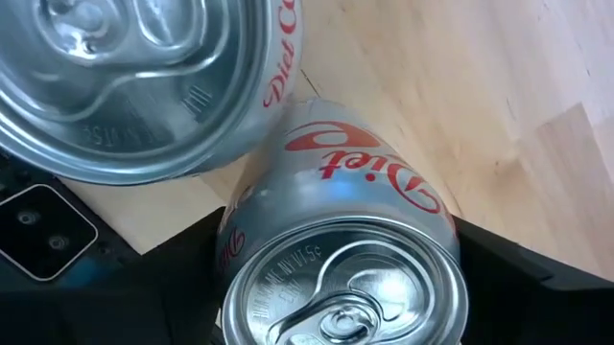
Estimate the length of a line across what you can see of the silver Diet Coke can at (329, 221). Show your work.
Physical span ≈ 5.8 cm
Edges: (222, 221), (453, 221)
Apparent span = 453 − 222 = 231 px
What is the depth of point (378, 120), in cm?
17.4
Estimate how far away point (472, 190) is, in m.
0.19
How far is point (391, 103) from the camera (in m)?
0.17
